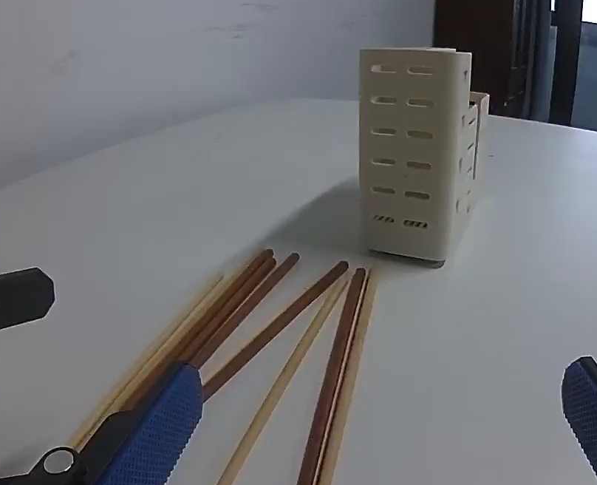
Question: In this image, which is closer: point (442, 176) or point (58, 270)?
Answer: point (442, 176)

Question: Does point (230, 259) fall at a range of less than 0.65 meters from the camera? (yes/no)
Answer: Yes

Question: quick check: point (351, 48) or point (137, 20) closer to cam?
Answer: Point (137, 20) is closer.

